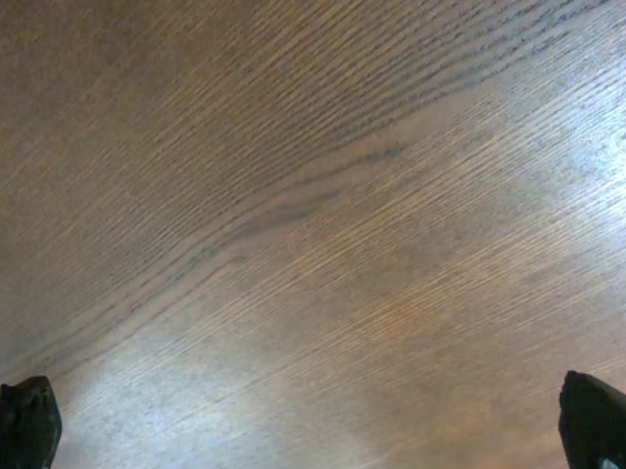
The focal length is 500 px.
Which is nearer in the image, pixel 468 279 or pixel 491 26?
pixel 491 26

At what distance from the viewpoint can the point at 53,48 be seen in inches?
7.84

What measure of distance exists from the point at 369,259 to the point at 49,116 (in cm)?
16.3

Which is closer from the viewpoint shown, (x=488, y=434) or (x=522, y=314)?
(x=522, y=314)

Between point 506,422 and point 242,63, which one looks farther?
point 506,422

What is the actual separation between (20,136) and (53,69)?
38 mm

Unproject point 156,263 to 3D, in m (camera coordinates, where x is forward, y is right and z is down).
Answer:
(0.256, -0.082, 0.015)

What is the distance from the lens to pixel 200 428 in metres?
0.327

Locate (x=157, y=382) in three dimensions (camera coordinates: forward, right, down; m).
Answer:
(0.305, -0.096, 0.090)

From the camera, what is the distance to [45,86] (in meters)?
0.208

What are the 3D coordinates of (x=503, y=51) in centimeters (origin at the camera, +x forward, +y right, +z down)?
(19.9, 7.6, -7.3)

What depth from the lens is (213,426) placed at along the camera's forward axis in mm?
326

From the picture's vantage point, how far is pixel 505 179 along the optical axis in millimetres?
229

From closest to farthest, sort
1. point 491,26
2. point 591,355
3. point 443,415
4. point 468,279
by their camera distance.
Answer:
point 491,26
point 468,279
point 591,355
point 443,415

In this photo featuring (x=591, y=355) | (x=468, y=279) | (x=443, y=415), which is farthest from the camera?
(x=443, y=415)

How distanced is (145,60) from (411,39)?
0.108m

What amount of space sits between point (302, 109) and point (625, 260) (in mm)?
178

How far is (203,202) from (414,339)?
0.456ft

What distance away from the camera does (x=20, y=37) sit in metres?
0.197

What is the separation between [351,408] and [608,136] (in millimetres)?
207

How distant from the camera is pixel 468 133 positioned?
0.217 m

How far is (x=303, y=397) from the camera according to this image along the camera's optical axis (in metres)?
0.309

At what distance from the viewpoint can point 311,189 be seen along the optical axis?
0.763 feet
